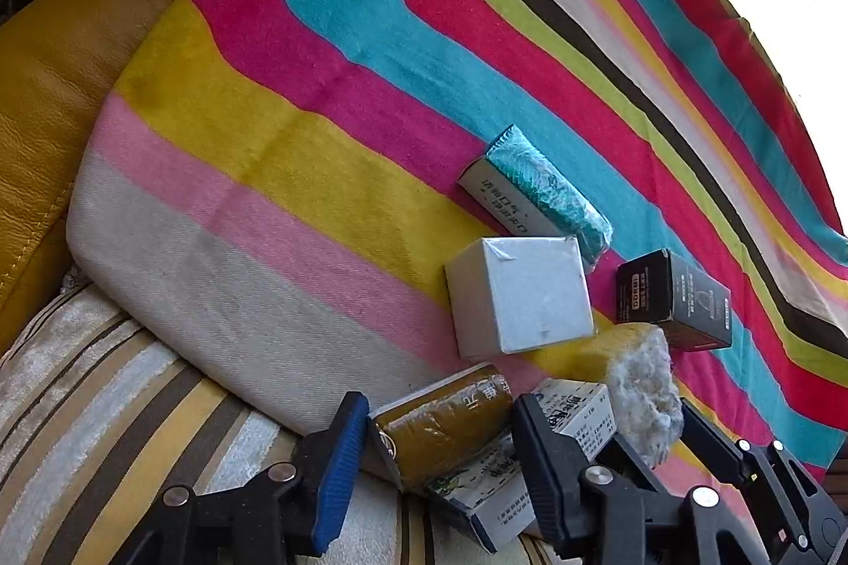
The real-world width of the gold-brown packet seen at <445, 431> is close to 2.6 centimetres.
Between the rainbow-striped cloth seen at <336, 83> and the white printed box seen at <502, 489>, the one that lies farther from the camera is the rainbow-striped cloth.
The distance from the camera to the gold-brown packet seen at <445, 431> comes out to 10.5 centimetres.
